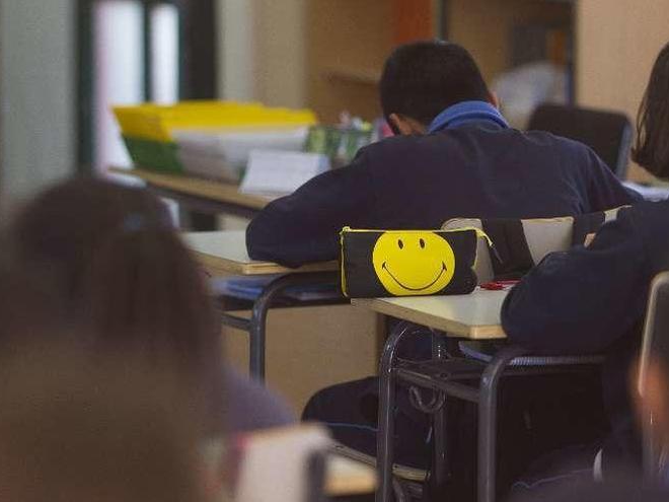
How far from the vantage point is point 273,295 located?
6.91 meters

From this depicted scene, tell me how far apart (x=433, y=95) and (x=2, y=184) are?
7.05 metres

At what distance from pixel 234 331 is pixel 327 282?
138cm

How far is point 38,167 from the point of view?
47.0 ft

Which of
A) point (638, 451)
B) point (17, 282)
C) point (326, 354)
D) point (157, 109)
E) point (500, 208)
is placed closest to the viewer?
point (17, 282)

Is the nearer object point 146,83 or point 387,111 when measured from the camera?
point 387,111

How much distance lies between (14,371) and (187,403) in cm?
10

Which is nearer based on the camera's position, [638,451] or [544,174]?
[638,451]

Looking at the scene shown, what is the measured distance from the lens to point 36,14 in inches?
554

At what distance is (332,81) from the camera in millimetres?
14181

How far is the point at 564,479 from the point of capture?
551 centimetres

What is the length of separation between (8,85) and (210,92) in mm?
1332

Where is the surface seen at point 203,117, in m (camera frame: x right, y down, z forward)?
(-0.41, -0.41, 10.17)

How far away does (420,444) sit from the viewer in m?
6.27

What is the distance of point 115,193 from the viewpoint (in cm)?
322

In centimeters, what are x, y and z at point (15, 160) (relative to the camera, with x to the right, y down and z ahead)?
(-138, -39, 1424)

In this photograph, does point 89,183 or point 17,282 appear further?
point 89,183

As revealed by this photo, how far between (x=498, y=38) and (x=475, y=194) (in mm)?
6055

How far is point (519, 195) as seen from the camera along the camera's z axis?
21.5 ft

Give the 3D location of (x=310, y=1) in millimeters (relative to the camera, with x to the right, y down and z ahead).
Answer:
(-101, -1061, 13969)

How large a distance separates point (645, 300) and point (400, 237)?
85cm

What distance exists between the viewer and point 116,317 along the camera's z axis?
2.71 metres

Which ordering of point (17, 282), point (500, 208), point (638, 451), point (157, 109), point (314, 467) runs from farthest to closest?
1. point (157, 109)
2. point (500, 208)
3. point (638, 451)
4. point (314, 467)
5. point (17, 282)
